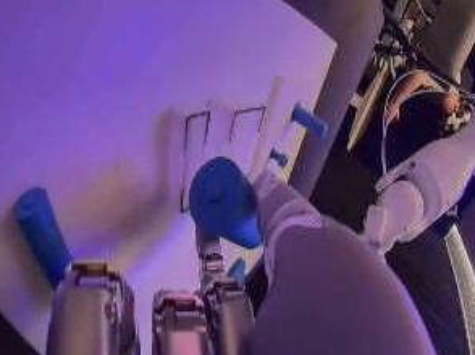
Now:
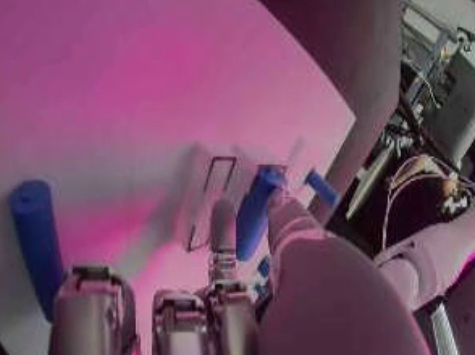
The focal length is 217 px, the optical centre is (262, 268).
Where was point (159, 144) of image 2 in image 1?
[134, 120]
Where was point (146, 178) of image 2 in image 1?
[129, 154]
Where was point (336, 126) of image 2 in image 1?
[319, 59]
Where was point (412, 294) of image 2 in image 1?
[418, 214]
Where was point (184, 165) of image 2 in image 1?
[163, 131]
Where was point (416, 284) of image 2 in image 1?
[420, 204]
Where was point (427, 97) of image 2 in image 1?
[416, 12]
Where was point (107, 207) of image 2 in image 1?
[99, 191]
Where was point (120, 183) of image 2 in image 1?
[106, 165]
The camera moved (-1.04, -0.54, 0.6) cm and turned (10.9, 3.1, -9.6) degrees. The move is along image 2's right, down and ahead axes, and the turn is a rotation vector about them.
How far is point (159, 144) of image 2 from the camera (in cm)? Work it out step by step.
Same point in image 1: (134, 120)
Lens distortion: too large to triangulate
Depth by eye ~ 8.5 cm
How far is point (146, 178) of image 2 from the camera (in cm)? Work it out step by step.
Same point in image 1: (129, 154)
Lens distortion: too large to triangulate
Depth by eye ~ 9.0 cm
